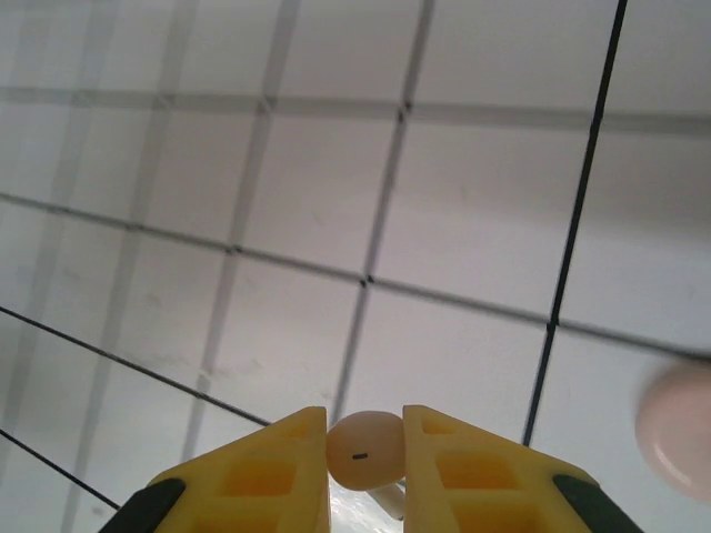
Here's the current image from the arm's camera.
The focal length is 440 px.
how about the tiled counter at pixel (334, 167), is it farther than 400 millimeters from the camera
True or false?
false
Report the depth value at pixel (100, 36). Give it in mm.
374
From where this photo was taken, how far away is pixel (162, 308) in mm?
314
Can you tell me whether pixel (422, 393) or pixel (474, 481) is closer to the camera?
pixel (474, 481)
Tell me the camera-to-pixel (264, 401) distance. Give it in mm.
271
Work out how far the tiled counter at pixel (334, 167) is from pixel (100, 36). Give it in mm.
272
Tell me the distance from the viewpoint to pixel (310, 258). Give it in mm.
267
